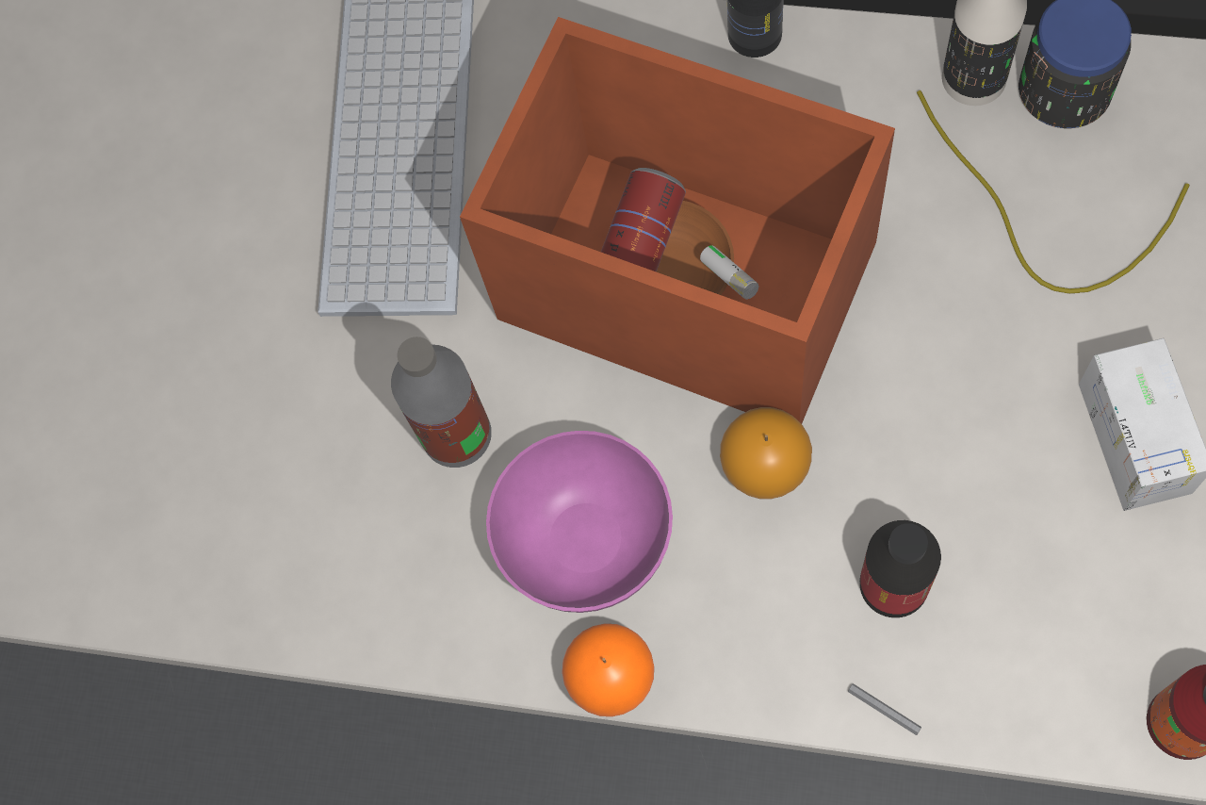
Operator: Tell me the distance from the camera to the bowl near (x=579, y=521).
Robot: 1.51m
Operator: Find the depth of the battery near (x=729, y=272).
Robot: 1.52m
Operator: How far away from the viewer does point (x=594, y=617) sit?
Robot: 1.48m
